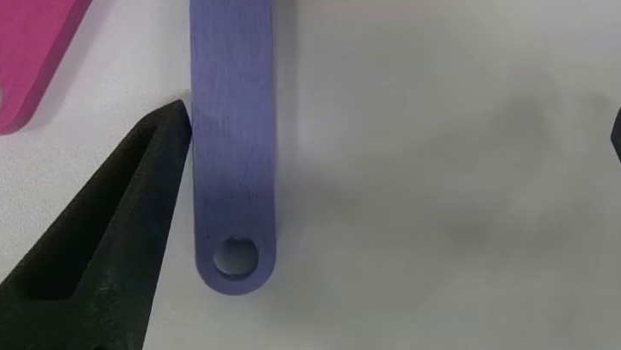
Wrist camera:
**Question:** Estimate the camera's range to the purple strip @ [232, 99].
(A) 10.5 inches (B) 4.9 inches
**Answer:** B

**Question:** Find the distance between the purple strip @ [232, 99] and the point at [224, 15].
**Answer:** 0.7 inches

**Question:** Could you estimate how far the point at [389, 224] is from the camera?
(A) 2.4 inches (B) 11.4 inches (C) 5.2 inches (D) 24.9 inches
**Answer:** C

